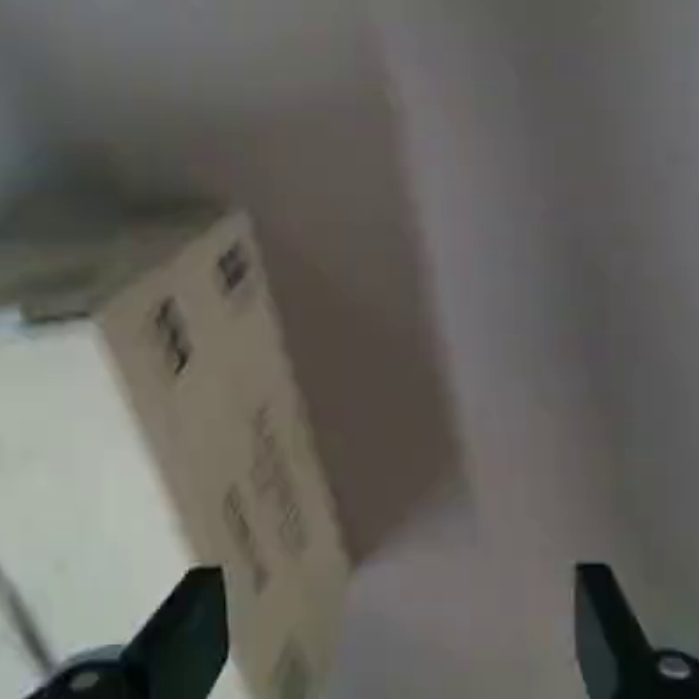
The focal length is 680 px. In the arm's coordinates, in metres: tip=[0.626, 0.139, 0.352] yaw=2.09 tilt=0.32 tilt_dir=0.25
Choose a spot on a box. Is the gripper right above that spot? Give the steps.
Box: at (95, 377)
Going straight down, the gripper lands at: (477, 210)
Offset right in the picture ≈ -0.172 m
Offset up in the picture ≈ -0.035 m
Picture right, in the arm's axes = (cos(yaw), sin(yaw)) = (cos(2.09), sin(2.09)) = (-0.496, 0.868)
Picture up, in the arm's axes = (-sin(yaw), cos(yaw)) = (-0.868, -0.496)
Move = offset right × picture right + offset up × picture up = -0.172 × (-0.496, 0.868) + (-0.035) × (-0.868, -0.496) = (0.116, -0.132) m
Target = tip + move = (0.626, 0.139) + (0.116, -0.132) = (0.742, 0.007) m
Length of the move = √(0.116² + (-0.132)²) = 0.176 m
Lined up (within 0.02 m)? 0.176 ≥ 0.02, so no
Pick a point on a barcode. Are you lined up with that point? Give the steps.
Barcode: at (291, 669)
Going straight down, the gripper lands at: (477, 210)
Offset right in the picture ≈ -0.116 m
Offset up in the picture ≈ -0.282 m
Picture right, in the arm's axes = (cos(yaw), sin(yaw)) = (cos(2.09), sin(2.09)) = (-0.496, 0.868)
Picture up, in the arm's axes = (-sin(yaw), cos(yaw)) = (-0.868, -0.496)
Move = offset right × picture right + offset up × picture up = -0.116 × (-0.496, 0.868) + (-0.282) × (-0.868, -0.496) = (0.302, 0.039) m
Target = tip + move = (0.626, 0.139) + (0.302, 0.039) = (0.928, 0.178) m
Length of the move = √(0.302² + 0.039²) = 0.305 m
Lined up (within 0.02 m)? 0.305 ≥ 0.02, so no
